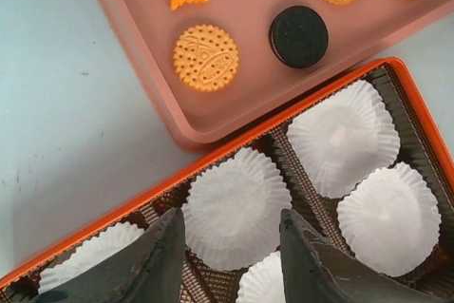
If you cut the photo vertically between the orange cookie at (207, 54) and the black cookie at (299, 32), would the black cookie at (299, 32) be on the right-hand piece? yes
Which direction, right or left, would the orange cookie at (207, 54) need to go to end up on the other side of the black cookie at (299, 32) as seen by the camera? right
